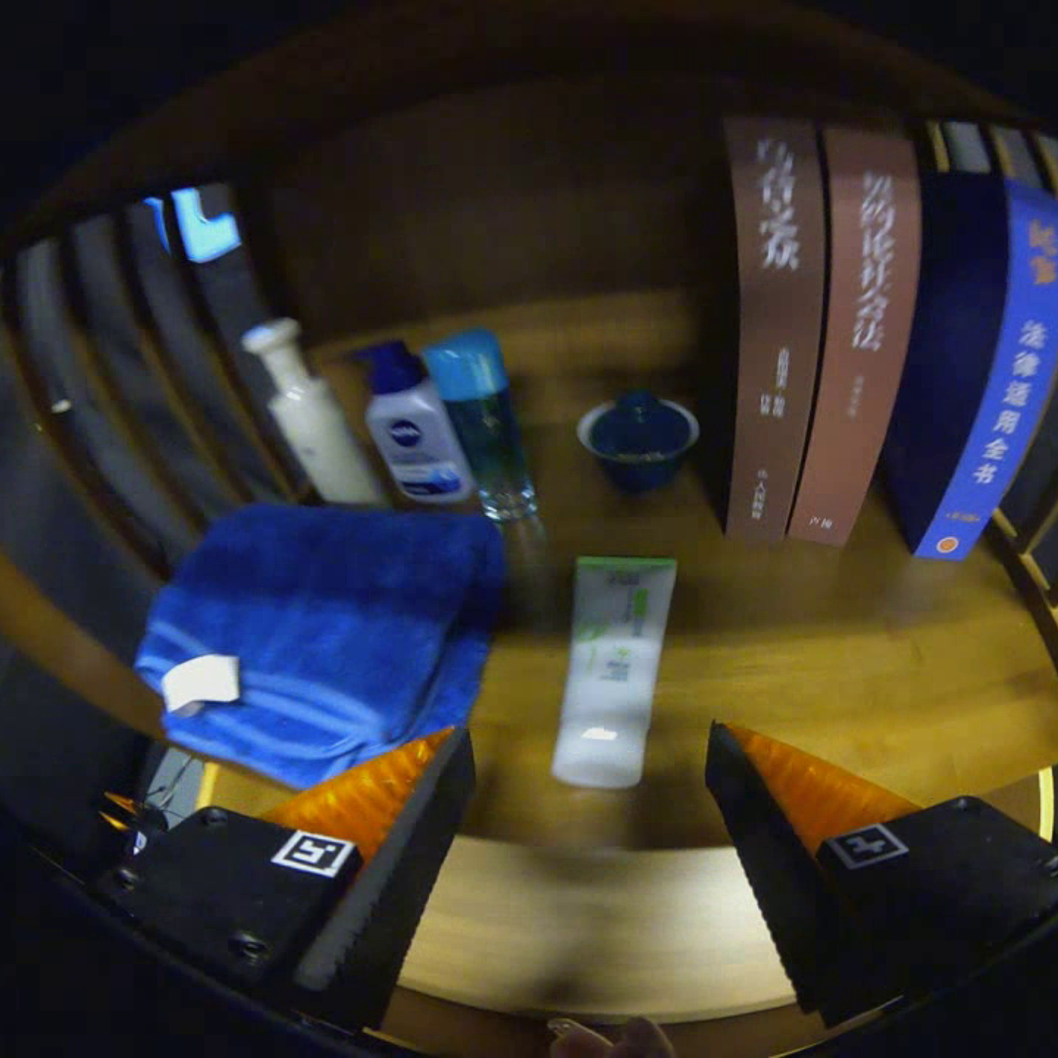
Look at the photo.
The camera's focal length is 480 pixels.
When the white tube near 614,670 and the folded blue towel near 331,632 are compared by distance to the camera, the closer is the folded blue towel.
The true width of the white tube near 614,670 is 4.2 cm.
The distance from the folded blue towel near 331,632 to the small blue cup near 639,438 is 21.4 cm.
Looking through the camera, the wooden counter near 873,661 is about 20.4 cm away.
